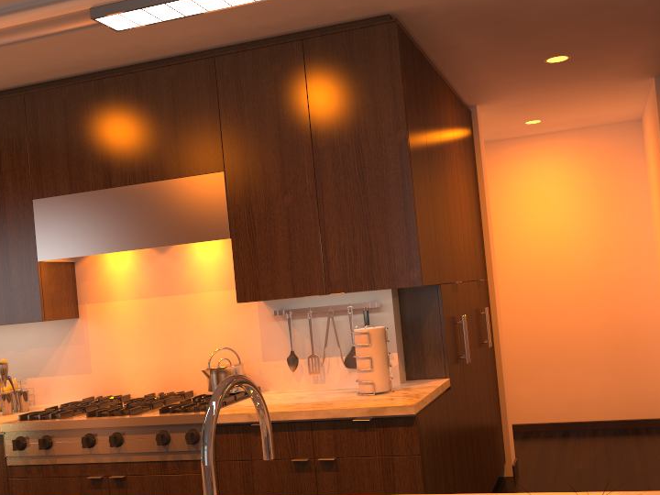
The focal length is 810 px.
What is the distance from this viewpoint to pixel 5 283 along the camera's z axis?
421 centimetres

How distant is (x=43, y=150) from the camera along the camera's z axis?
4156 mm

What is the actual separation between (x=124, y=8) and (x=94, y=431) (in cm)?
276

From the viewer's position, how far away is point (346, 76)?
12.0 ft

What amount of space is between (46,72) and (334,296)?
180 centimetres

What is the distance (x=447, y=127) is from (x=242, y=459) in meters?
2.25

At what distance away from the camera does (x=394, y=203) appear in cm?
357

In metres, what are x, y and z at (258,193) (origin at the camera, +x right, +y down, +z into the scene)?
(-0.33, -0.25, 3.78)

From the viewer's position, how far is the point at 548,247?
7.07 metres

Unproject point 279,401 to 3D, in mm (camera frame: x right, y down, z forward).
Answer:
(-230, 695, 3664)

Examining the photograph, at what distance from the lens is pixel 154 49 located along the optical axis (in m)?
3.84

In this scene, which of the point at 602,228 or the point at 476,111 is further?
the point at 602,228

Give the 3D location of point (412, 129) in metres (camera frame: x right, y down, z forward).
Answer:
(0.37, -0.53, 3.66)

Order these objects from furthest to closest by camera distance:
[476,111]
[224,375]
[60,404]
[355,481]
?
[476,111] > [60,404] > [224,375] > [355,481]

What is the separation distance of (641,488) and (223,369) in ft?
9.22

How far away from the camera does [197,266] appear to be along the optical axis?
421cm

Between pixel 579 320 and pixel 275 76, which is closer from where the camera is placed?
pixel 275 76

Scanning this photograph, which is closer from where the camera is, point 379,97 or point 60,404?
point 379,97

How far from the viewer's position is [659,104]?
210 inches

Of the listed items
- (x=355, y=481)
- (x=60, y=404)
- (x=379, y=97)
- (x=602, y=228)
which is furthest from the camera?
(x=602, y=228)

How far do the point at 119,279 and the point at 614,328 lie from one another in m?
4.39

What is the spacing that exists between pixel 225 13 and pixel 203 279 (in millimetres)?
1382

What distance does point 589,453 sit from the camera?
6042 mm
